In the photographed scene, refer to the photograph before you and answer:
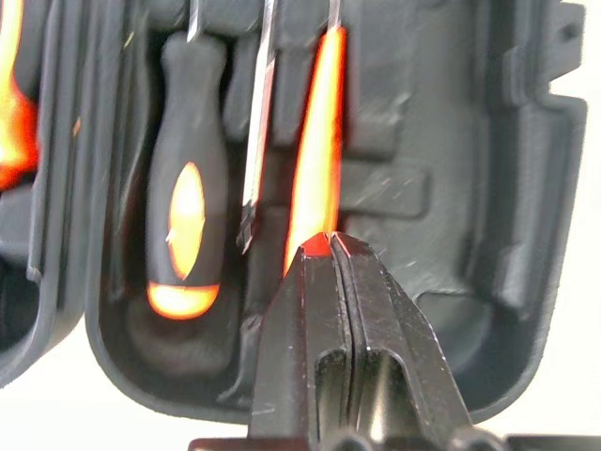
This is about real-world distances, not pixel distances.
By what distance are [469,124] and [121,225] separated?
117mm

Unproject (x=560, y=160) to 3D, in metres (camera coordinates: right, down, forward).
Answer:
(0.078, -0.020, 0.112)

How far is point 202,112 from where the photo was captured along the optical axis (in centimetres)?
10.6

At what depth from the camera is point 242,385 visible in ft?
0.35

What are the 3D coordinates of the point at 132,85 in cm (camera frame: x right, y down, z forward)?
(-4.8, -4.0, 10.5)

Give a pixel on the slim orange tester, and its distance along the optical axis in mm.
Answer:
[315,159], 110 mm

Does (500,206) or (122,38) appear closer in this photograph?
(122,38)

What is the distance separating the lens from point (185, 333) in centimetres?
11.4

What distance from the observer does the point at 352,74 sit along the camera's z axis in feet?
0.36

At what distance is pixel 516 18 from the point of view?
11.4 centimetres

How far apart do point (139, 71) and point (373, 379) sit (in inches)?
3.97

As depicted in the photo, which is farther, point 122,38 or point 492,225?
point 492,225

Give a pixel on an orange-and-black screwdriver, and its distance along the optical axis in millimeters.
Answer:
(184, 216), 102 millimeters

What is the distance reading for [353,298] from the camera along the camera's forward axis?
6.7 cm

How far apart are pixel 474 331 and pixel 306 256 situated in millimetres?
80

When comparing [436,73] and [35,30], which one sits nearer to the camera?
[35,30]

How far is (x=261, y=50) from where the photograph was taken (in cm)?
11.0

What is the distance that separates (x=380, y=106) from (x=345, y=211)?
36 millimetres

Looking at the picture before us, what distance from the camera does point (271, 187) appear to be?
11.4 cm
